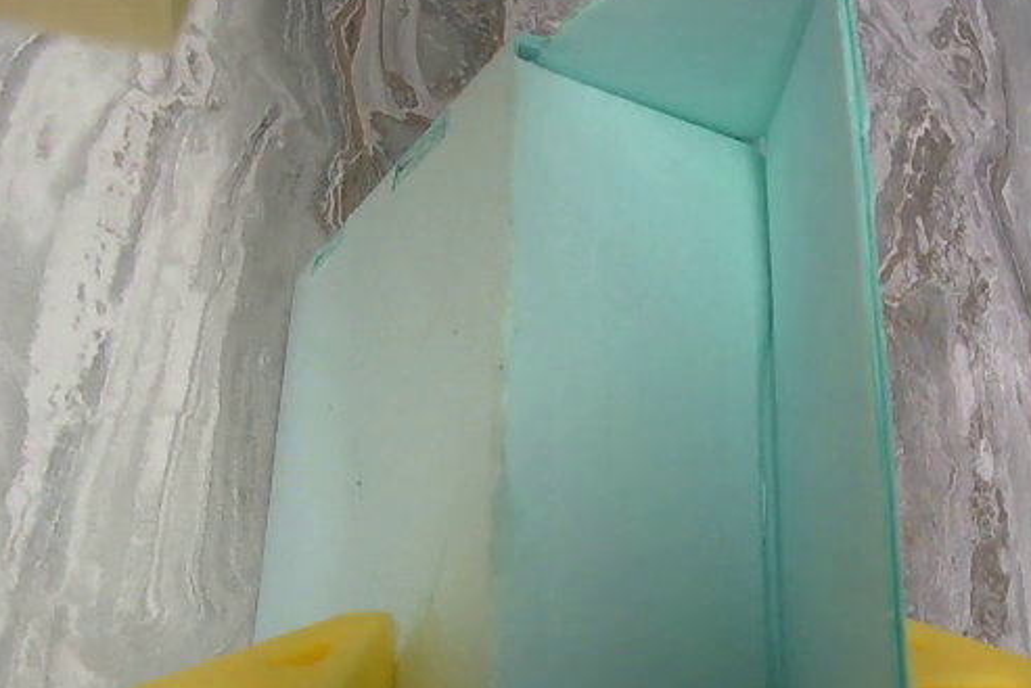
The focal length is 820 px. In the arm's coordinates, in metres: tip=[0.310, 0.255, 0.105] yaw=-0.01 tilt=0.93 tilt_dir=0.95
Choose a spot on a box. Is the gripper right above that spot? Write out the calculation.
Box: pixel (588, 429)
Spot straight below the gripper: (593, 646)
Offset right in the picture ≈ -0.012 m
Offset up in the picture ≈ 0.022 m
Picture right, in the arm's axes = (cos(yaw), sin(yaw)) = (cos(-0.01), sin(-0.01)) = (1.000, -0.010)
Picture up, in the arm's axes = (-sin(yaw), cos(yaw)) = (0.010, 1.000)
Move = offset right × picture right + offset up × picture up = -0.012 × (1.000, -0.010) + 0.022 × (0.010, 1.000) = (-0.012, 0.022) m
Goal = tip + move = (0.310, 0.255) + (-0.012, 0.022) = (0.298, 0.277) m
Length of the move = √((-0.012)² + 0.022²) = 0.025 m
Lined up (within 0.02 m)? 0.025 ≥ 0.02, so no
